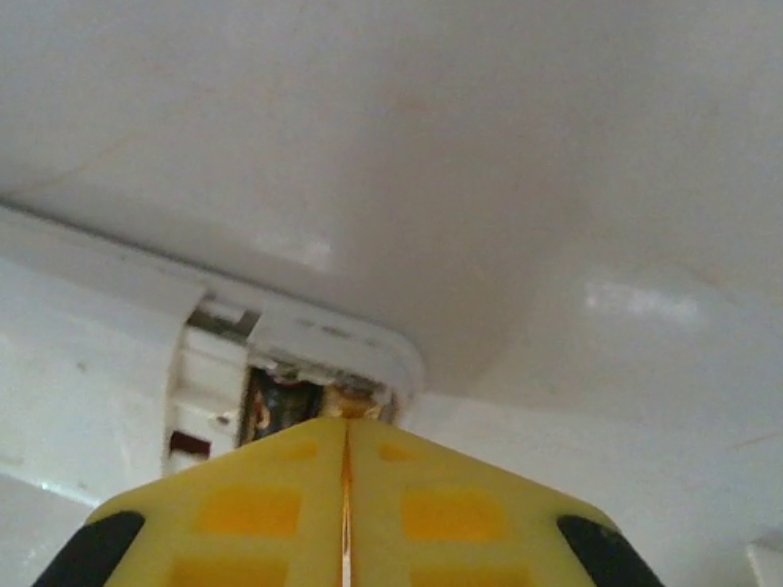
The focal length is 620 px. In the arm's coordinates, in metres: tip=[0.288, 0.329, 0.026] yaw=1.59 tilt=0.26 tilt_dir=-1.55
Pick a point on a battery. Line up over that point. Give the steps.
Battery: pixel (281, 400)
Spot straight below the gripper: (366, 396)
Gap right in the image ≈ -0.010 m
Gap up in the image ≈ 0.007 m
Image right, in the arm's axes = (cos(yaw), sin(yaw)) = (cos(1.59), sin(1.59)) = (-0.019, 1.000)
Image up, in the arm's axes = (-sin(yaw), cos(yaw)) = (-1.000, -0.019)
Move = gap right * image right + gap up * image up = -0.010 * (-0.019, 1.000) + 0.007 * (-1.000, -0.019) = (-0.007, -0.010) m
Target = tip + move = (0.288, 0.329) + (-0.007, -0.010) = (0.281, 0.319) m
Length of the move = sqrt((-0.007)^2 + (-0.010)^2) = 0.012 m
Lined up before the move (within 0.02 m)? 0.012 < 0.02, so yes
